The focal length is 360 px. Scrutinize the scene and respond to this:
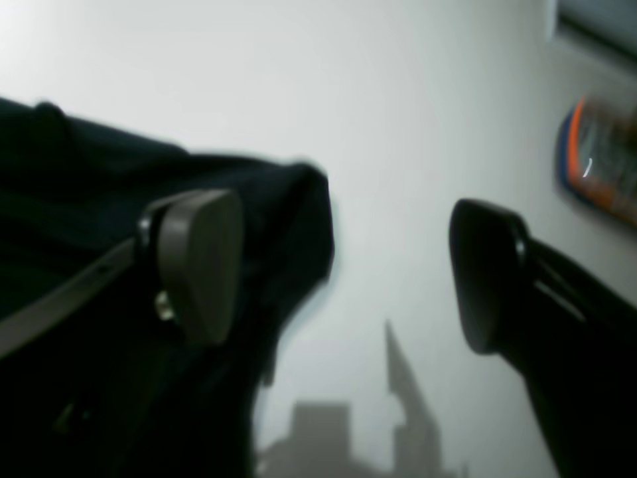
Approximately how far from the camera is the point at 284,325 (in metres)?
0.245

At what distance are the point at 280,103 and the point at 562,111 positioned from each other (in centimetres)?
31.0

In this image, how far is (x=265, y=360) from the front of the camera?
0.235 meters

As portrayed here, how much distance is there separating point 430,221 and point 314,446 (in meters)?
0.187

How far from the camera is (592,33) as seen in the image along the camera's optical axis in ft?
1.408

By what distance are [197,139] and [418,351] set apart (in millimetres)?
221

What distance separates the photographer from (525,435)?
27.5 centimetres

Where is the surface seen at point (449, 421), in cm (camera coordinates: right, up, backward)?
(9.6, -13.4, -26.1)

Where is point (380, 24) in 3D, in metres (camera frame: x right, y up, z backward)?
(0.057, 0.197, -0.331)

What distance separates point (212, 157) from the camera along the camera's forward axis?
25.0 cm

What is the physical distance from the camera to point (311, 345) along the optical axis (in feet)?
0.813

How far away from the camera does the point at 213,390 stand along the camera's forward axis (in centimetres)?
21.7

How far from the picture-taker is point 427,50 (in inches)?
13.41

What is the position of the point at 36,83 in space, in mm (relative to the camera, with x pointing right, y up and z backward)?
(-177, 98, -237)

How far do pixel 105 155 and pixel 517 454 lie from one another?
14.13 inches

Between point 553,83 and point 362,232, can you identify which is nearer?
point 362,232

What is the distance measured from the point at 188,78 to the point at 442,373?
0.938ft

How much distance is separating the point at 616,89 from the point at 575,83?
0.070 meters

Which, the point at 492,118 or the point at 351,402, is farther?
the point at 492,118

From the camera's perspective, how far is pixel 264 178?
0.819ft

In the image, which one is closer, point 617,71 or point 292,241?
point 292,241
